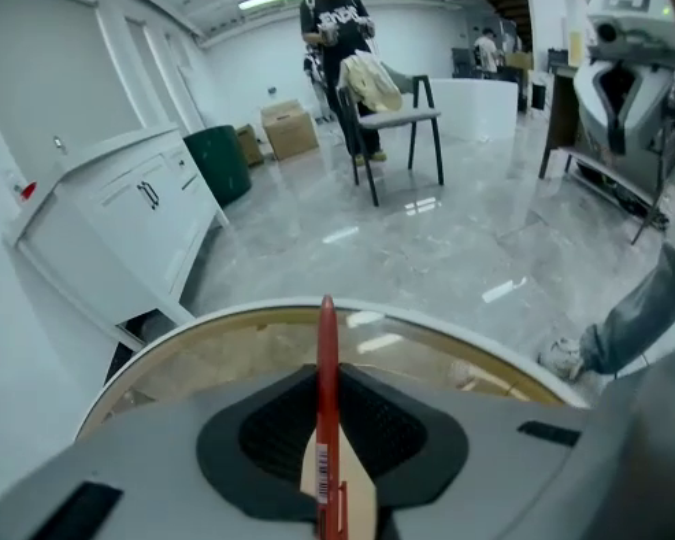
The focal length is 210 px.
1. What is the distance between the camera and the chair seen at 396,119 in cm? Leave out the unit.
81.4
2. So is the green bin seen at 218,163 further from the camera than 280cm, would you say? Write 1 for yes and 0 for no.
0
3. From the camera, how far is the red pen seen at 327,344 in cm? Leave out the unit.
11.7
4. Find the depth of the spot at pixel 459,225. Use cm. Leave out the unit.
88.5
5. Where along the depth axis is the spot at pixel 214,318, counting from the camera in cm? Leave out the unit.
21.3
6. Camera-to-spot at pixel 460,248 range in cm? Leave out the unit.
79.3
7. which one is more distant the spot at pixel 241,144 or the spot at pixel 452,315
spot at pixel 241,144
8. Estimate how far from the lens the spot at pixel 316,274 is. Use cm. Leave out the unit.
86.3
